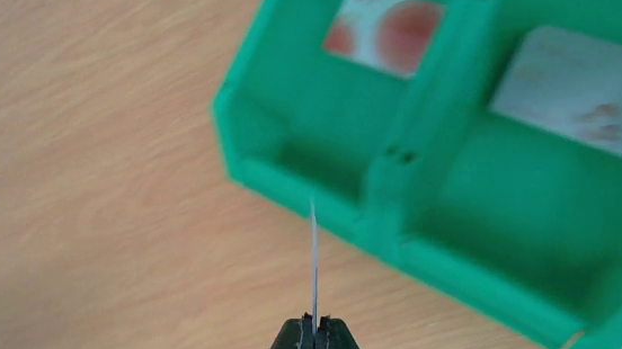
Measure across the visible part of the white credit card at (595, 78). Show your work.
Actual span ~ 5.7 cm
Edge pixels: (574, 139), (608, 42)
Span in the image = sqrt((608 - 574)**2 + (139 - 42)**2) = 103 px
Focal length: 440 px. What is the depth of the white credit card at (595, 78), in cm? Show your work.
Distance from the camera = focal length * actual span / span in the image = 440 * 5.7 / 103 = 24.3 cm
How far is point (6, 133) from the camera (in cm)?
47.5
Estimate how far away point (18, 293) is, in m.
0.42
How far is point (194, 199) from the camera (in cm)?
35.9
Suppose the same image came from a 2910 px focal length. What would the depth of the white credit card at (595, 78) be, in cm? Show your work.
Distance from the camera = focal length * actual span / span in the image = 2910 * 5.7 / 103 = 161.0 cm
